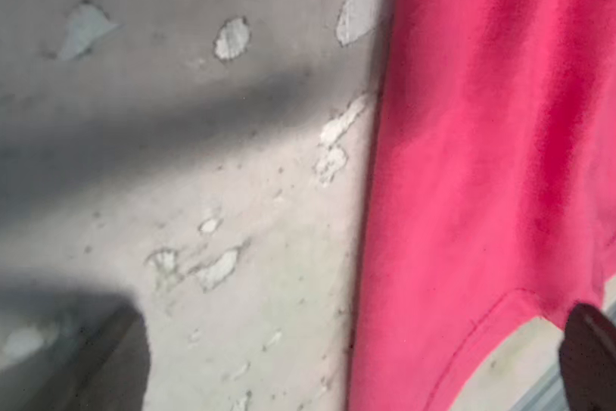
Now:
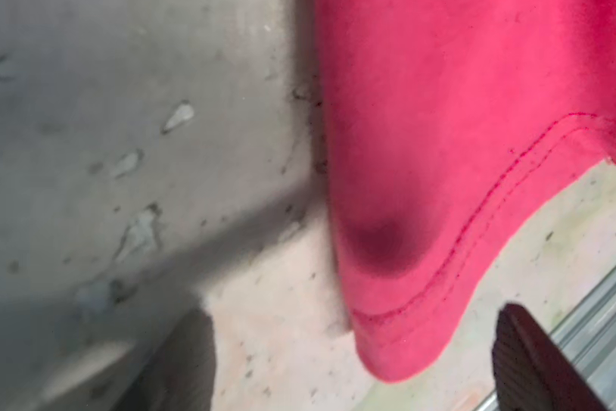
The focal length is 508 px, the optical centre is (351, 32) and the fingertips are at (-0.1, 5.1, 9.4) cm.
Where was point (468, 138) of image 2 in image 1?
[444, 323]
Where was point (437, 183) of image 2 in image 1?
[421, 360]
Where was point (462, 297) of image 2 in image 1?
out of view
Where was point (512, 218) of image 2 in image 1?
[469, 367]
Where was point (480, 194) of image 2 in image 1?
[448, 356]
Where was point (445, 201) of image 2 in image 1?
[426, 370]
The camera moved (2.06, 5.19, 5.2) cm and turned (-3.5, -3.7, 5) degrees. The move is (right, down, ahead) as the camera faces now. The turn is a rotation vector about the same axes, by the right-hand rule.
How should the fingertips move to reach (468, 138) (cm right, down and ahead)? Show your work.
Match in image 1: (444, 323)
Lens distortion: small, but non-square pixels can throw off triangulation
Depth ~ 10.9 cm
Right of the camera ~ 2.5 cm
Down from the camera ~ 2.1 cm
Offset = (right, down, depth) - fingertips = (2.5, 2.1, 10.9) - (-0.1, 5.1, 9.4) = (2.6, -3.0, 1.5) cm
Between the fingers? no
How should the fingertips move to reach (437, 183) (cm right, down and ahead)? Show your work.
Match in image 1: (421, 360)
Lens distortion: small, but non-square pixels can throw off triangulation
Depth ~ 10.7 cm
Right of the camera ~ 1.8 cm
Down from the camera ~ 3.0 cm
Offset = (right, down, depth) - fingertips = (1.8, 3.0, 10.7) - (-0.1, 5.1, 9.4) = (1.9, -2.1, 1.3) cm
Between the fingers? no
